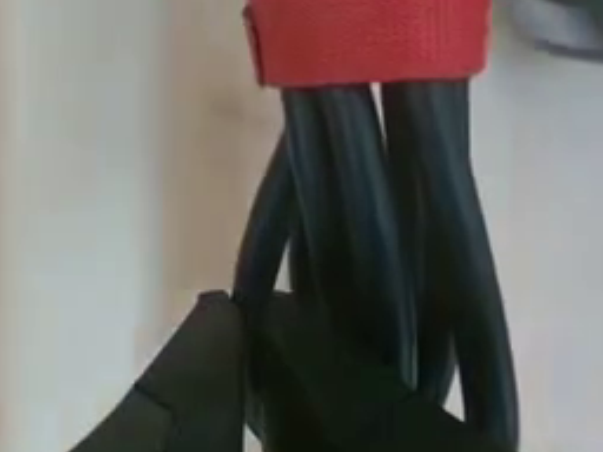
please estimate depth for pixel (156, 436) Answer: about 6.5 centimeters
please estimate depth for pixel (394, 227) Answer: about 9.4 centimeters
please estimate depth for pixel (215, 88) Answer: about 16.5 centimeters
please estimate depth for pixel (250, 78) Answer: about 16.6 centimeters
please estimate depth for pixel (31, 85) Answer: about 15.4 centimeters
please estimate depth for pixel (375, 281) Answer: about 9.4 centimeters
